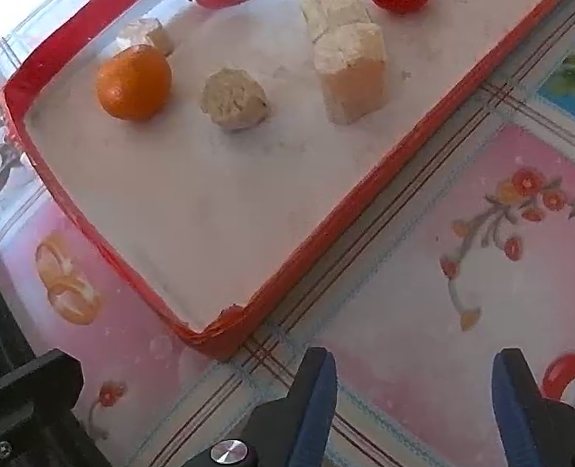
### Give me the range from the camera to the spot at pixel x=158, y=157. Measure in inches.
8.4

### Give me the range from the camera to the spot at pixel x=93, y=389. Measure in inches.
7.0

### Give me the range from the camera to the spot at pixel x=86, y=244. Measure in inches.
8.1

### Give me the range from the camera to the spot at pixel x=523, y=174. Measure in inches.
6.9

